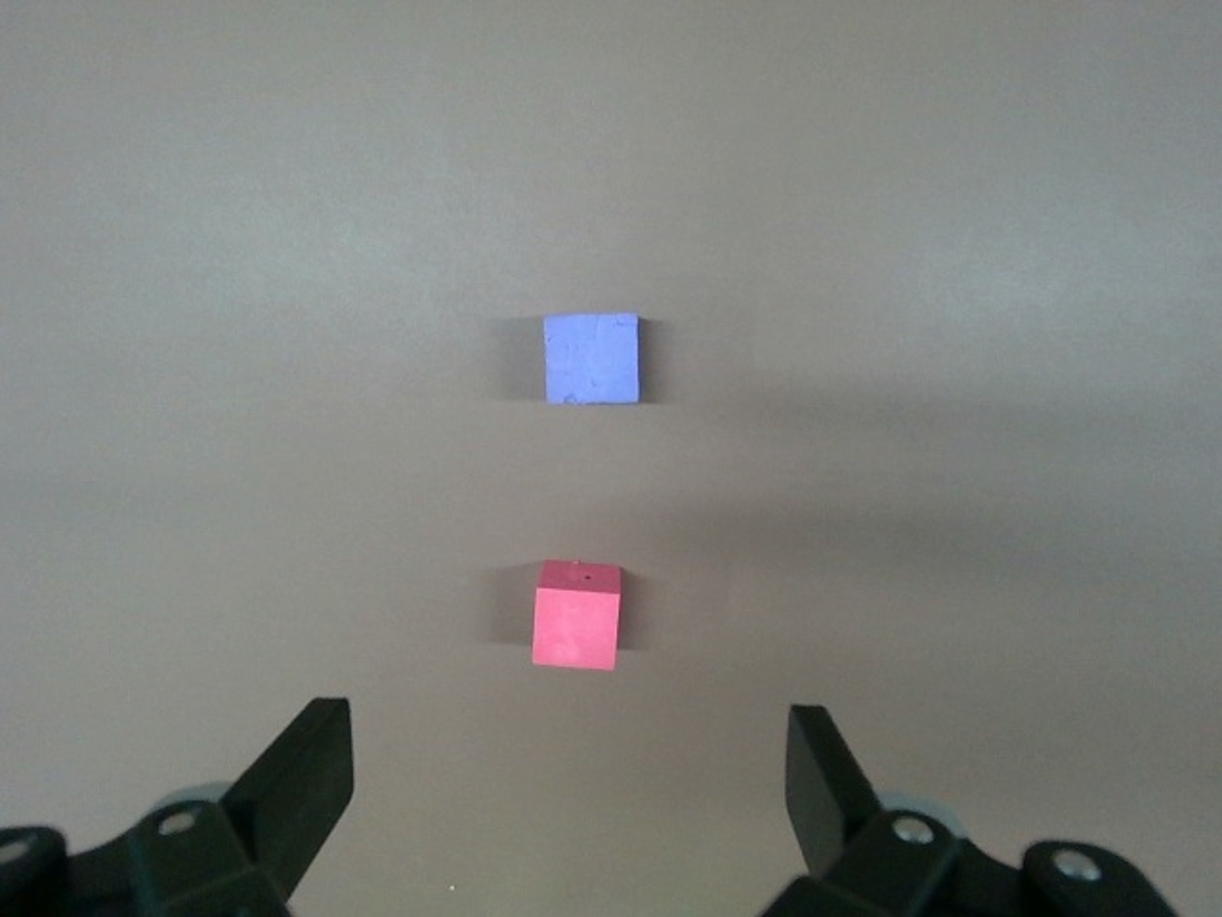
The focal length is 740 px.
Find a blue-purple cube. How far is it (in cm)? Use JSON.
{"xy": [592, 352], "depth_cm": 49.0}
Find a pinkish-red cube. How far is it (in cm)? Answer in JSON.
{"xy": [579, 593], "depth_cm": 52.6}
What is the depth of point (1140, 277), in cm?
54.3
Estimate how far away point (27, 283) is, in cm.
53.5
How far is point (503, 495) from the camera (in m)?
0.571
